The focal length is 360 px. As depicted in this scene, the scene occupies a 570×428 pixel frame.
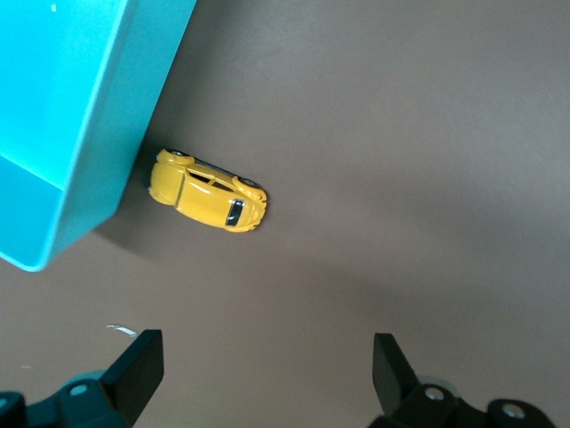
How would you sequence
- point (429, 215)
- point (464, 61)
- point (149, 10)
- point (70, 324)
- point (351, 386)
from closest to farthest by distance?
point (149, 10), point (464, 61), point (429, 215), point (351, 386), point (70, 324)

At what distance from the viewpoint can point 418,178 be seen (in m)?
0.300

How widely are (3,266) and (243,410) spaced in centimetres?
31.2

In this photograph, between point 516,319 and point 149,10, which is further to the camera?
point 516,319

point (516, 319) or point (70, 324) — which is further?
point (70, 324)

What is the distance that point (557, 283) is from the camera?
30.9 cm

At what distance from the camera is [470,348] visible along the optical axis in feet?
1.122

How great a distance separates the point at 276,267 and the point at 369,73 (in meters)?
0.190

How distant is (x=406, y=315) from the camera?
0.341m

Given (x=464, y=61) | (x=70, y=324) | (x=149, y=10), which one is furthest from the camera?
(x=70, y=324)

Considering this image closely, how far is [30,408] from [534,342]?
389 millimetres

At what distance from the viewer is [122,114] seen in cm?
25.9

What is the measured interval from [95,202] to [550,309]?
40.8 centimetres

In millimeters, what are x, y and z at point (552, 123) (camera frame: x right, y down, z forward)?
(207, -70, 272)

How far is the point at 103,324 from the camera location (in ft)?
1.312

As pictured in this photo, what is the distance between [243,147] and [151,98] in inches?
3.30

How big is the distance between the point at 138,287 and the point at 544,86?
1.335 ft

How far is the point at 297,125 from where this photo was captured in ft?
0.989

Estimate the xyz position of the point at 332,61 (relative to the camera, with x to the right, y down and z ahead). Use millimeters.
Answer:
(37, -120, 282)

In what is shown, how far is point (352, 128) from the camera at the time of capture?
29.5cm

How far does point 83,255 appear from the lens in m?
0.375

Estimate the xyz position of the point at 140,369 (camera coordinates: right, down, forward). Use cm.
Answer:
(-5.2, 5.6, 13.0)

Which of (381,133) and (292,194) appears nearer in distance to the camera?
(381,133)
